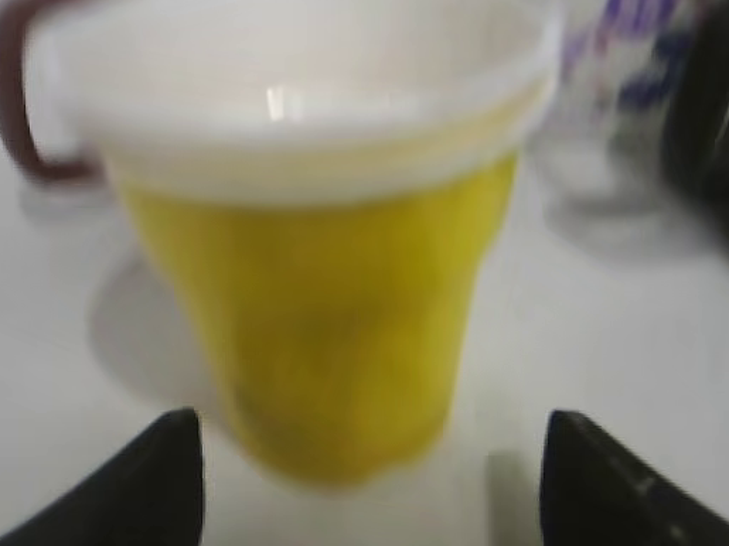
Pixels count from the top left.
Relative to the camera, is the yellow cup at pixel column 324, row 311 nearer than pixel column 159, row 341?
Yes
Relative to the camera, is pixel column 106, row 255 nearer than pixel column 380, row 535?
No
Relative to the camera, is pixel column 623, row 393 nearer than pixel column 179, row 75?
No
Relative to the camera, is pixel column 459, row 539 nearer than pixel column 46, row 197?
Yes
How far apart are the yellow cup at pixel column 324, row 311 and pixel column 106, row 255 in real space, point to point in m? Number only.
0.119
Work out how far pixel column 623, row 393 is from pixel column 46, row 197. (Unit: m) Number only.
0.177
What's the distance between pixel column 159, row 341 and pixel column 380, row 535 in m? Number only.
0.073
